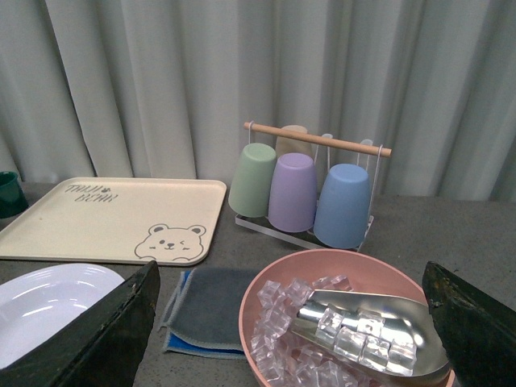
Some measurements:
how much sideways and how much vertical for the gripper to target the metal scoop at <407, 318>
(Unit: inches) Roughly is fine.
Go 5 inches right and 7 inches down.

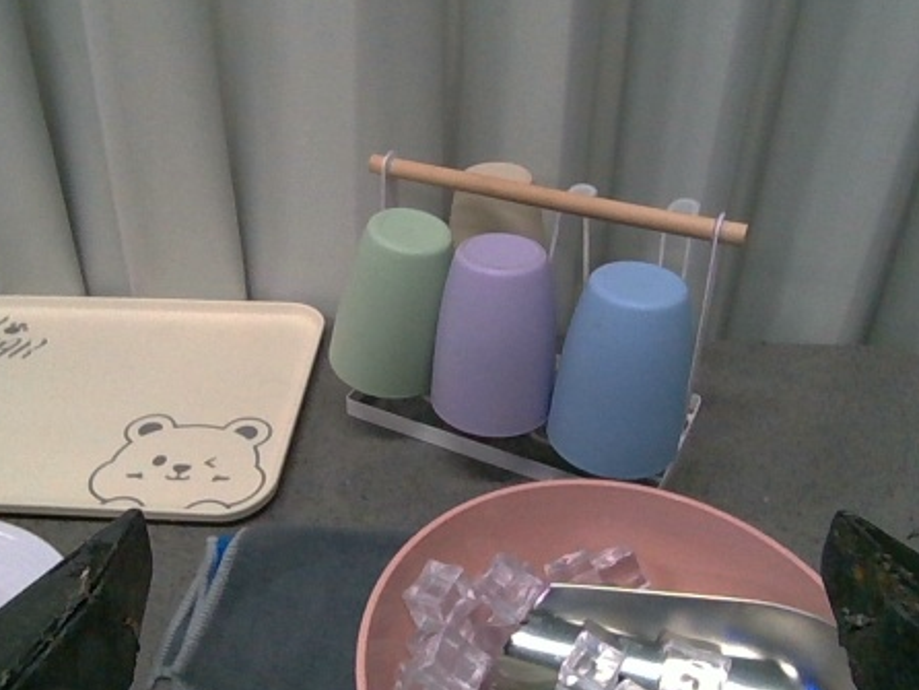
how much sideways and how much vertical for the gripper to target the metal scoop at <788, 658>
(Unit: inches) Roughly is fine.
Go 5 inches right and 7 inches down.

